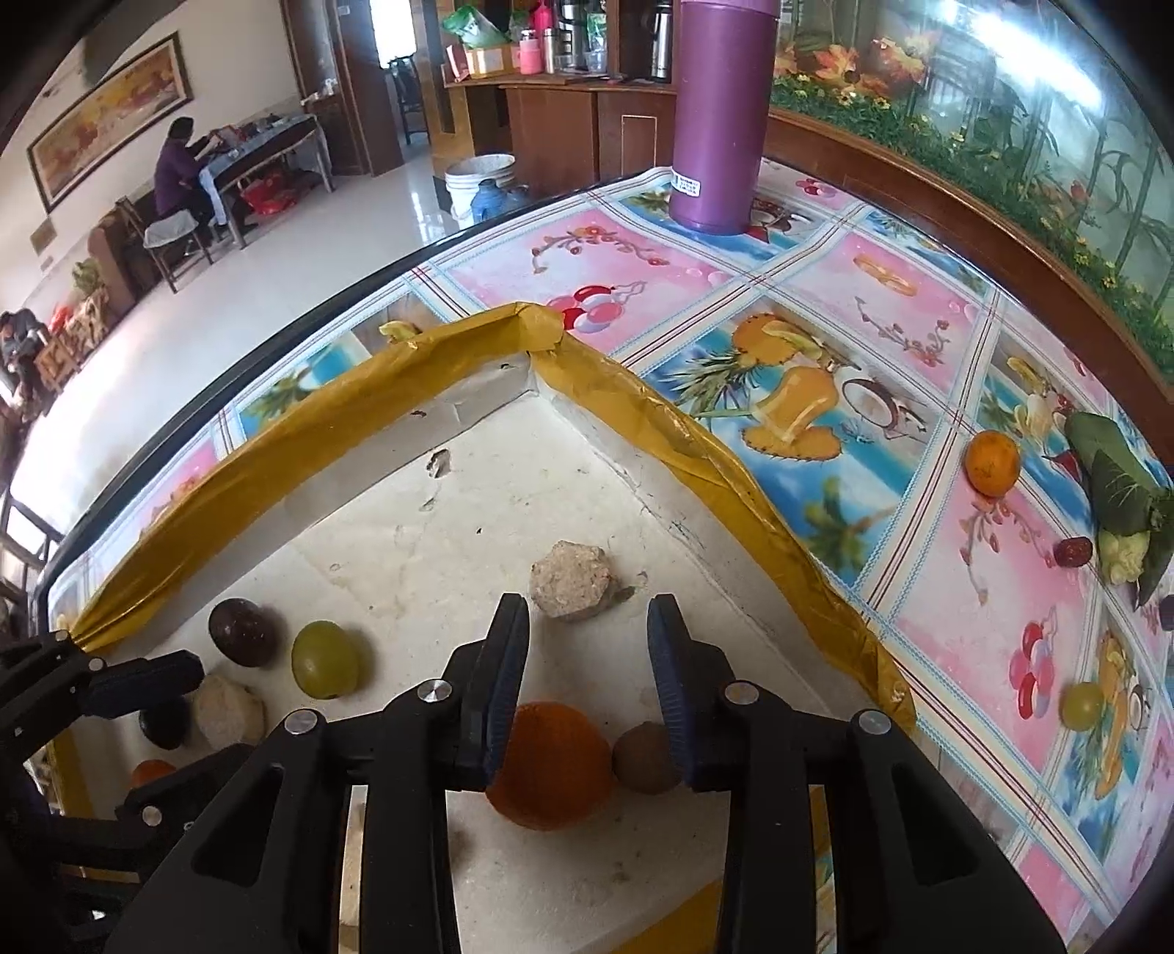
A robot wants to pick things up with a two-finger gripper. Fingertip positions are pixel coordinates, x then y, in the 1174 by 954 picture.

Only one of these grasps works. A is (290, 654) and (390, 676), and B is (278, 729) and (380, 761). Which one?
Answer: A

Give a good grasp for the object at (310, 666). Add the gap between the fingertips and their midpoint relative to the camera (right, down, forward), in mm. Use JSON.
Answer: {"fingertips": [[326, 740], [346, 592]], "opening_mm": 53, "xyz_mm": [-83, 58, 126]}

